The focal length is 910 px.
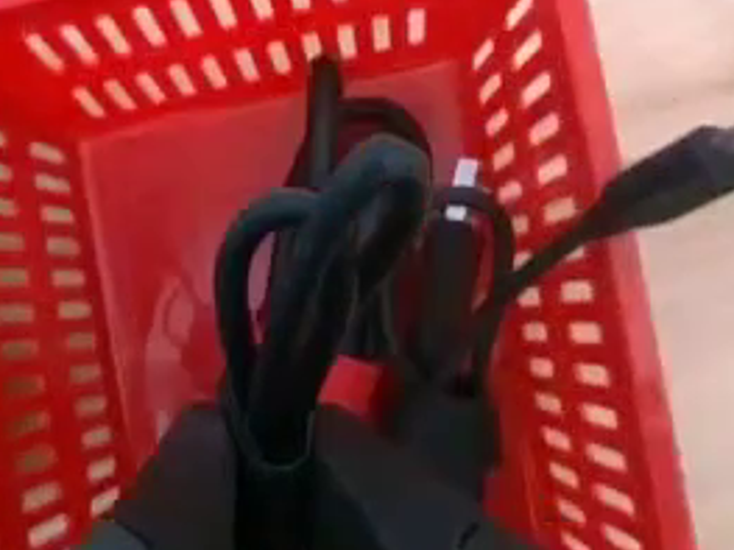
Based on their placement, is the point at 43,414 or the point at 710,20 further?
the point at 710,20

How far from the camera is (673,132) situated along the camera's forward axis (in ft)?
0.666

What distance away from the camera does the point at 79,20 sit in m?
0.159

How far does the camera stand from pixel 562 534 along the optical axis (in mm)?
186

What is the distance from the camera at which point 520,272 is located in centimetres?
15.4

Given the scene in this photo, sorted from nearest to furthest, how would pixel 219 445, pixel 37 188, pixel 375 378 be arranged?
1. pixel 219 445
2. pixel 375 378
3. pixel 37 188

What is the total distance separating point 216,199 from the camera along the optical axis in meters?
0.204

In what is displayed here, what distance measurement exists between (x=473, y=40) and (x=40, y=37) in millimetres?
88

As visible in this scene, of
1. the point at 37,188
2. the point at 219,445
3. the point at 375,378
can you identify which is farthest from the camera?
the point at 37,188

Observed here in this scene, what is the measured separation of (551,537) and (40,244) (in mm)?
120

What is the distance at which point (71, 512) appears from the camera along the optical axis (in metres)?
0.175

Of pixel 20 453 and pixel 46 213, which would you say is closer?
pixel 20 453

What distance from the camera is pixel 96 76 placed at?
0.180m

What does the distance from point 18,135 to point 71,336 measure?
4.4 centimetres

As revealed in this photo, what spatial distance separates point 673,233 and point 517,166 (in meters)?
0.044

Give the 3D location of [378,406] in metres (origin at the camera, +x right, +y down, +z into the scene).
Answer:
(0.001, 0.023, 0.160)

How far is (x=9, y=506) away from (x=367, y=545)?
10.4 cm

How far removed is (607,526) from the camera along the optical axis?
16.6 centimetres

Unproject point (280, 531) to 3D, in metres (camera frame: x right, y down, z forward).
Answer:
(-0.009, 0.027, 0.095)

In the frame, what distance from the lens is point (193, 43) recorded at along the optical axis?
17.5 centimetres

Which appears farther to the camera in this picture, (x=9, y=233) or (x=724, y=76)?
(x=724, y=76)

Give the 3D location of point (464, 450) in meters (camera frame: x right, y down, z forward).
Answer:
(0.016, 0.030, 0.160)

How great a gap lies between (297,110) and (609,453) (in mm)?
97
